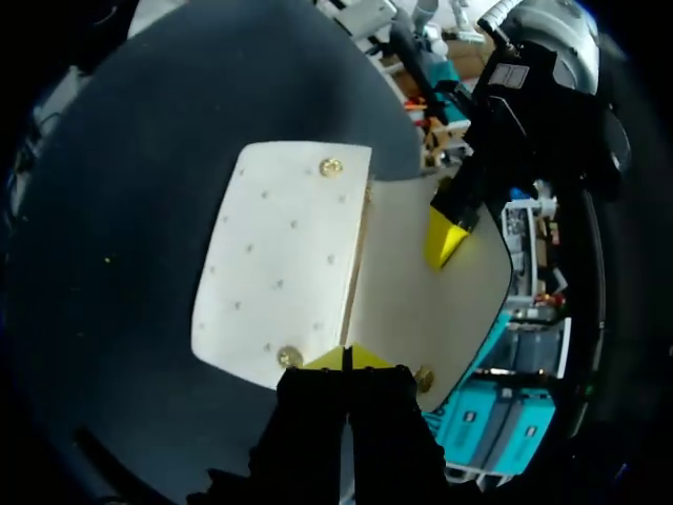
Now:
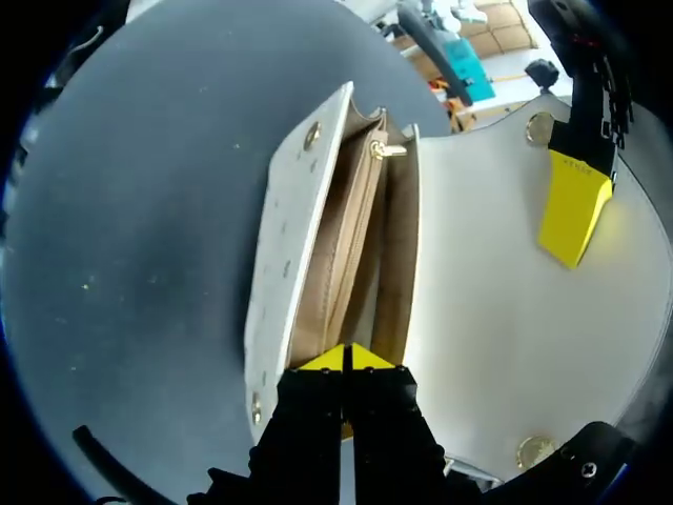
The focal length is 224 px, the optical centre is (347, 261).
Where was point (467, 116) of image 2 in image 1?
[443, 132]
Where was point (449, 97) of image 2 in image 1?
[427, 115]
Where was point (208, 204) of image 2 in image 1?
[217, 205]
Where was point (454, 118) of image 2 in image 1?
[430, 134]
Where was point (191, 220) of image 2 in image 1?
[204, 216]
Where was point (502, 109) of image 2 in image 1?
hidden
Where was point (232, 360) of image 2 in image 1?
hidden
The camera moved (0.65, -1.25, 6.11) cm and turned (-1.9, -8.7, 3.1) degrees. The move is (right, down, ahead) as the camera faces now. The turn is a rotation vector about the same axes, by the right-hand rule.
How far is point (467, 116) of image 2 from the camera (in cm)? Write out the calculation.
Same point in image 1: (443, 132)
Lens distortion: too large to triangulate
Depth by eye ≈ 246.3 cm
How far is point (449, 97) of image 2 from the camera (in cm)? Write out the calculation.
Same point in image 1: (427, 115)
Lens distortion: too large to triangulate
Depth by eye ≈ 96.9 cm
